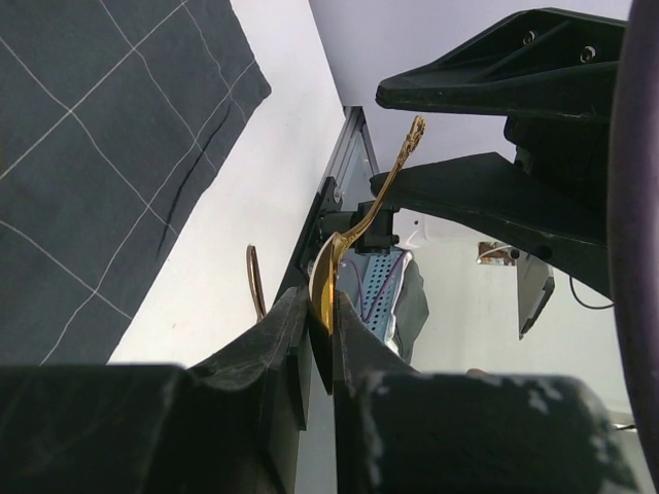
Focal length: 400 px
Seen from the wrist camera, the gold spoon at (325, 267) is offset from the fingertips by 0.1 inches to the right.
